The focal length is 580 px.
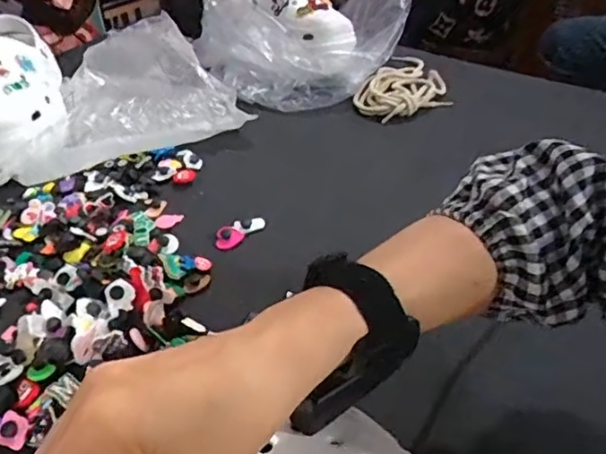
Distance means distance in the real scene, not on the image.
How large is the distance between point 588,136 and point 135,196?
556 mm

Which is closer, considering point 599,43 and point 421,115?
point 421,115

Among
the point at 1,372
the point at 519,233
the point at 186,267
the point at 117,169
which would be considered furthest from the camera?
the point at 117,169

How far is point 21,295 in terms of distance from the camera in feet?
1.637

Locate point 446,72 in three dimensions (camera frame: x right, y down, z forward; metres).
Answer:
(0.191, -0.207, 0.773)

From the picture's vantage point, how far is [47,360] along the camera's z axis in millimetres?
432

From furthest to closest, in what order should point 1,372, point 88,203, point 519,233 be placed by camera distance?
point 88,203 → point 1,372 → point 519,233

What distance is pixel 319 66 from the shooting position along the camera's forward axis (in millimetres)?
740

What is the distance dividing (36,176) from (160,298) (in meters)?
0.263

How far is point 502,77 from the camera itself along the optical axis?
785mm

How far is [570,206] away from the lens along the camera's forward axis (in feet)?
0.999

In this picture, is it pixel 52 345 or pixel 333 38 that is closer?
pixel 52 345

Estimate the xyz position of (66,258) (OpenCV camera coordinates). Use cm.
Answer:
(-22.1, 2.9, 53.6)

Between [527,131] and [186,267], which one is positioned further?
[527,131]

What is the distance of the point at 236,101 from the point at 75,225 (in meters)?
0.283

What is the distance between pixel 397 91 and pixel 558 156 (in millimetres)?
438

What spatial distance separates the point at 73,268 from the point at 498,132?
1.730 ft

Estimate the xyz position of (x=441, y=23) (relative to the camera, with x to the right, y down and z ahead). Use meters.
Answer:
(0.374, -0.550, 1.565)

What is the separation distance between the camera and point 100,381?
23.5 centimetres

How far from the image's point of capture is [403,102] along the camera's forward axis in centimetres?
71.6

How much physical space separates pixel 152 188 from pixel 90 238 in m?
0.101

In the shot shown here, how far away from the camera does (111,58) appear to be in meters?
0.806

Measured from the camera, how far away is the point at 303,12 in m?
0.765
